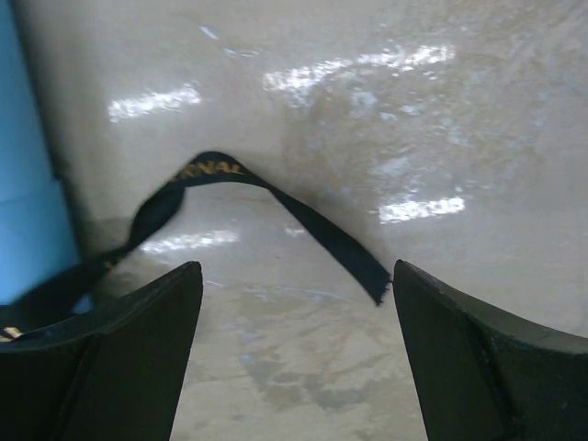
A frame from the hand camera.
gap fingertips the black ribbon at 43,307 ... 13.5 cm
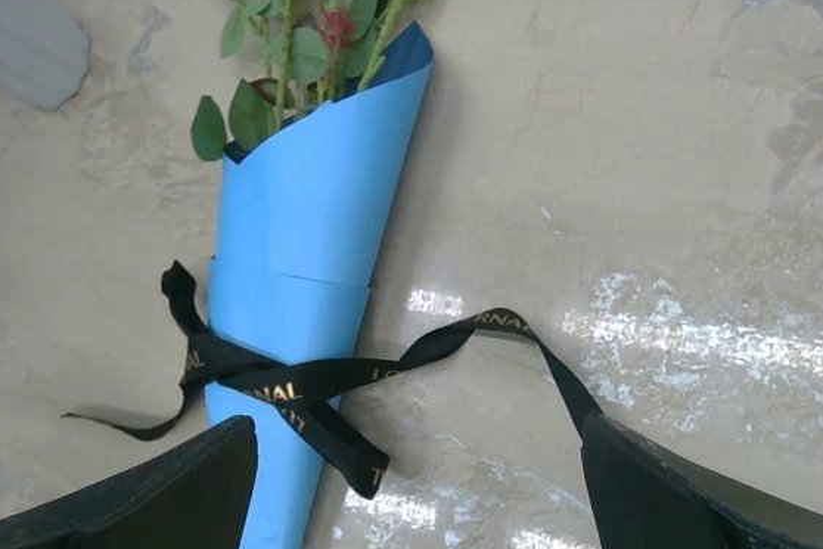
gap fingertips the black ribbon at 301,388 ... 18.3 cm
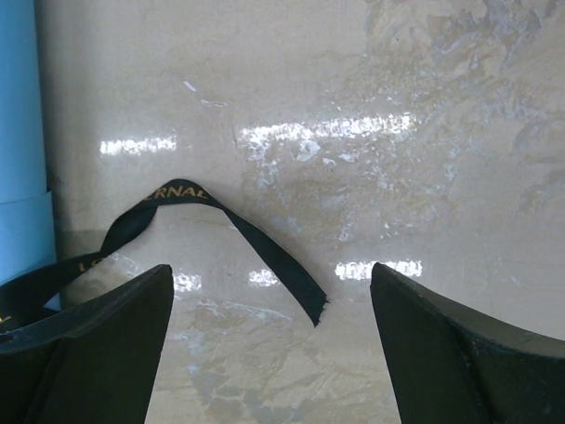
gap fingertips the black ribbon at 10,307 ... 16.3 cm
